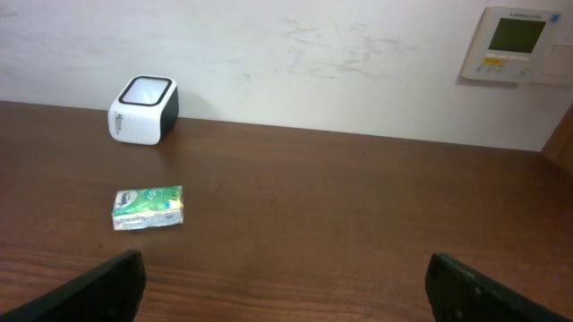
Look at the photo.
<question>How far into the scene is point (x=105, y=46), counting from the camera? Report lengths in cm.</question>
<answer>56.9</answer>
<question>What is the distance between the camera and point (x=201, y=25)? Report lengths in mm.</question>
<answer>545</answer>
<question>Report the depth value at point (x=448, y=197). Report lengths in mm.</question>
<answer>452</answer>
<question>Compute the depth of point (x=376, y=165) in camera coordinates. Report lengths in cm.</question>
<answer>52.4</answer>
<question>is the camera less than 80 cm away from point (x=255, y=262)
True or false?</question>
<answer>True.</answer>
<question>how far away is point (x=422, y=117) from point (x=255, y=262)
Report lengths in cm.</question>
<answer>49.5</answer>
